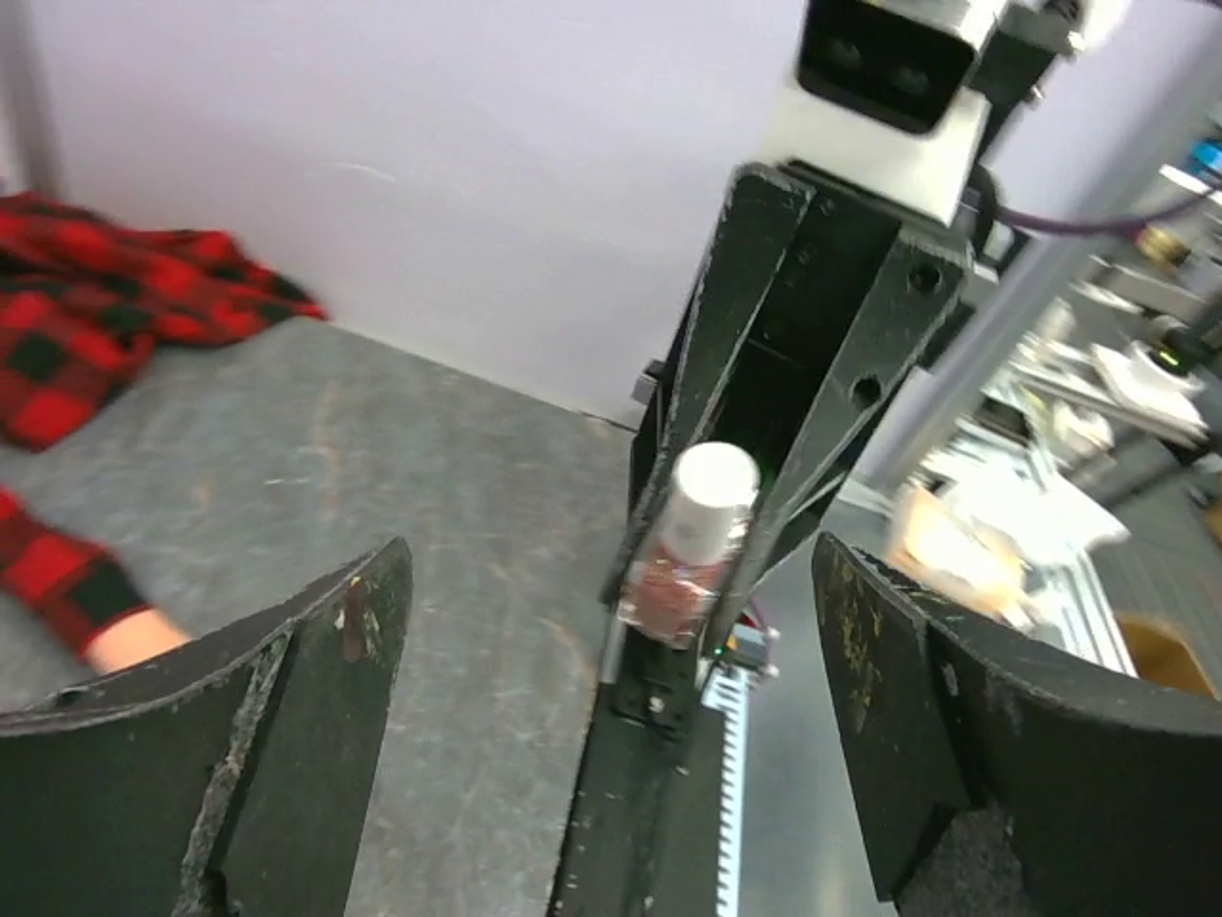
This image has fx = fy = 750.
**Question:** From where this photo was taken, how far away is the bottle seen at x=676, y=572 in millimetres? Number only.
**Answer:** 175

**Question:** the white cap seen at x=715, y=478 how wide
Answer in millimetres. Number only.
**Answer:** 16

**Question:** For a two-finger grasp, how wide is the bottle seen at x=676, y=572 in millimetres? Number only.
**Answer:** 19

**Question:** Which is closer: the red-and-black plaid sleeve seen at x=69, y=581, the white cap seen at x=715, y=478?
**Answer:** white cap

